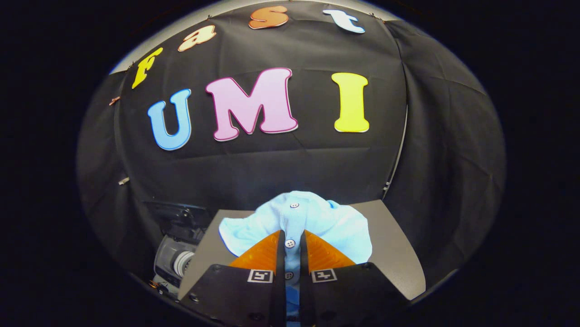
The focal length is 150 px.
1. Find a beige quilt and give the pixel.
The camera can't see the beige quilt from here.
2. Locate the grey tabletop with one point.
(394, 245)
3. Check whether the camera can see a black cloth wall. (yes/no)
Yes.
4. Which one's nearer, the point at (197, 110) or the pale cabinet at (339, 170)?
I'd need a view that shows the pale cabinet, and this one doesn't.
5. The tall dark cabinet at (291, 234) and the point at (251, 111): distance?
I can't find the tall dark cabinet in this picture.
